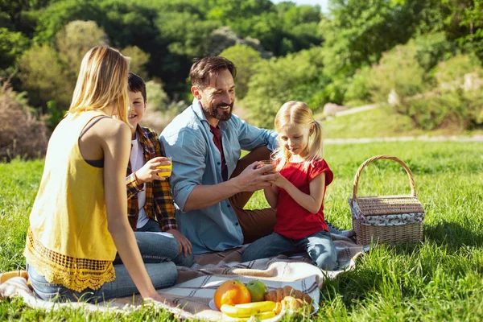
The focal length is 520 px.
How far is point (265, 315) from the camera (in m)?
2.71
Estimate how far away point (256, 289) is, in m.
2.90
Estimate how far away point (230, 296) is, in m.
2.81
